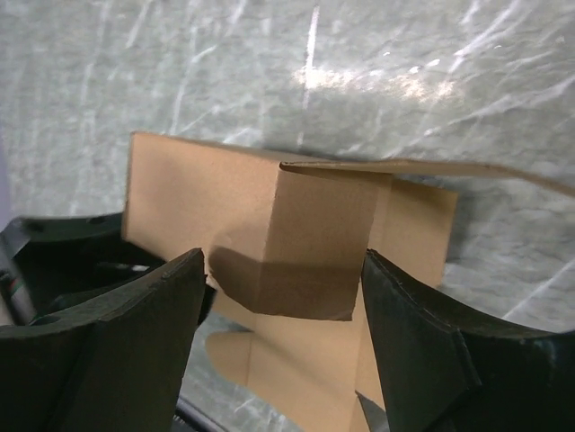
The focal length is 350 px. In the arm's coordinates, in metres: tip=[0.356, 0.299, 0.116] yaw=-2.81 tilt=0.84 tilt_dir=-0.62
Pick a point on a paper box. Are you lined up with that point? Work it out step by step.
Paper box: at (284, 225)
Spot straight below the gripper: (281, 258)
Gap right in the picture ~ 0.006 m
Gap up in the picture ~ 0.016 m
Picture right, in the arm's axes = (cos(yaw), sin(yaw)) = (cos(-2.81), sin(-2.81)) = (-0.946, -0.326)
Picture up, in the arm's axes = (-sin(yaw), cos(yaw)) = (0.326, -0.946)
Move = gap right * picture right + gap up * picture up = 0.006 * (-0.946, -0.326) + 0.016 * (0.326, -0.946) = (0.000, -0.017) m
New position = tip + move = (0.356, 0.299) + (0.000, -0.017) = (0.356, 0.282) m
Distance to move = sqrt(0.000**2 + (-0.017)**2) = 0.017 m
Lined up (within 0.02 m)? 0.017 < 0.02, so yes
